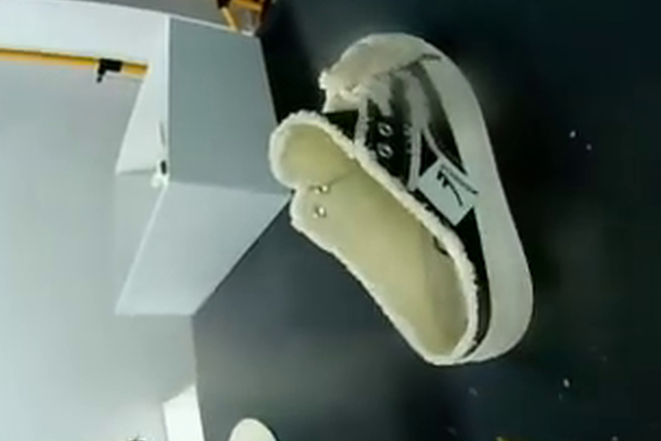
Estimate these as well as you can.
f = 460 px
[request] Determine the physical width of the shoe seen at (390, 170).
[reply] Around 12 cm across.
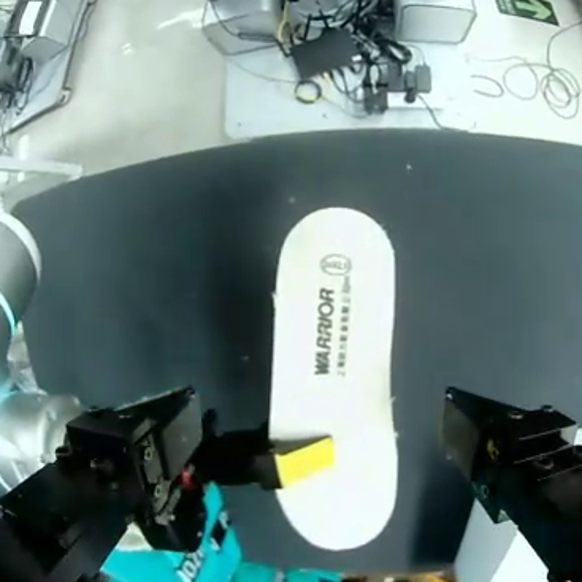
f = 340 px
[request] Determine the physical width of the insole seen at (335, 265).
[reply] Around 7 cm across.
